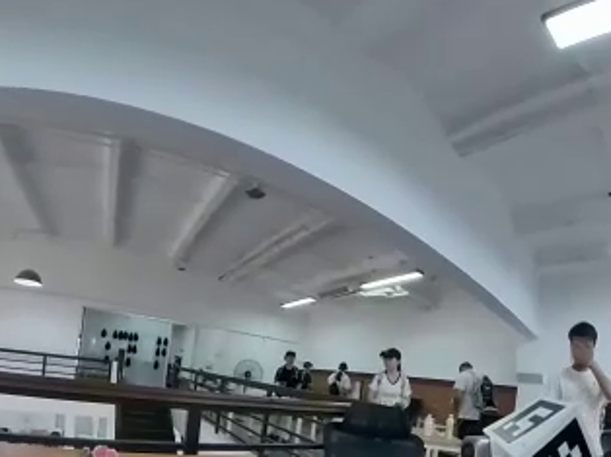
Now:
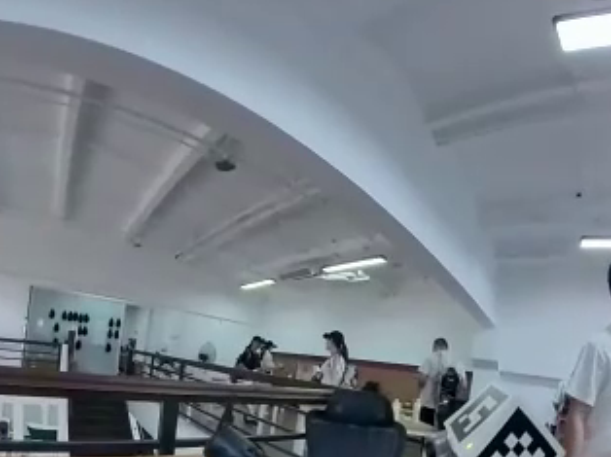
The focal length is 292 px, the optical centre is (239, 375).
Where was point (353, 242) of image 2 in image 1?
[389, 257]
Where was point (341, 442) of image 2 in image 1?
[357, 453]
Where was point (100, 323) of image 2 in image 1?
[148, 342]
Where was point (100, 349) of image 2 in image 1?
[148, 365]
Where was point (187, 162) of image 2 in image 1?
[223, 190]
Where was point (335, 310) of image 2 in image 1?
[377, 326]
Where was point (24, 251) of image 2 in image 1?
[77, 275]
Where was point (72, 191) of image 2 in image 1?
[121, 220]
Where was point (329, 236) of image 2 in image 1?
[366, 252]
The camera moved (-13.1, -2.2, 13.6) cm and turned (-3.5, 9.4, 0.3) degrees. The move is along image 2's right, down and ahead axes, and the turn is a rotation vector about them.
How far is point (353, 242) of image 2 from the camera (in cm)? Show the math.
Same point in image 1: (389, 257)
Lens distortion: too large to triangulate
Depth ≈ 442.8 cm
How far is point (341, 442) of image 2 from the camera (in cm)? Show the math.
Same point in image 1: (357, 453)
Lens distortion: too large to triangulate
Depth ≈ 134.4 cm
